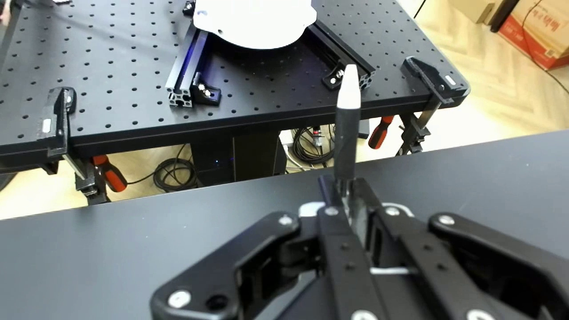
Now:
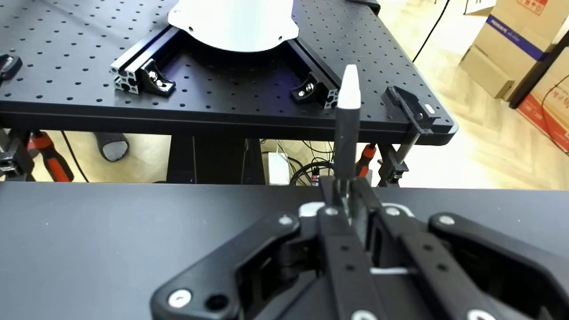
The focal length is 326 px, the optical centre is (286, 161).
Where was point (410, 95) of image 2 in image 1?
[430, 67]
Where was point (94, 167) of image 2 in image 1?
hidden
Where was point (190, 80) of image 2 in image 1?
[230, 83]
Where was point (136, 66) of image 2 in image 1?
[188, 83]
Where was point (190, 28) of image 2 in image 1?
[219, 31]
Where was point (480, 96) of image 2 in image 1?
[462, 23]
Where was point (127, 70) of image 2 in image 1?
[182, 88]
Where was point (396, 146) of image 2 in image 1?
[418, 114]
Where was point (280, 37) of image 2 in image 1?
[302, 25]
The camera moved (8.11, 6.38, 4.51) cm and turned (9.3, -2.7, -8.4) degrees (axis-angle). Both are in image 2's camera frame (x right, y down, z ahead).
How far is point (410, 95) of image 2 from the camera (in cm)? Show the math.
Same point in image 1: (430, 67)
Lens distortion: small
With the camera's turn undone = (430, 67) rotated by (-9.3, 2.7, 8.4) degrees = (453, 143)
Shift in y = 143 - 95 = 48 px
Pixels from centre = 143 - 161 = -18 px
Depth = (focal length · move down - pixels from centre · move ahead) / shift = (326 · 6.38 - (-18) · 4.51) / 48 = (2079.88 - (-81.18)) / 48 = 2161.06 / 48 = 45.0 cm
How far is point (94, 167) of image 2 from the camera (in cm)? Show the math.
Same point in image 1: hidden, so can't triangulate
Estimated depth ≈ 130.4 cm
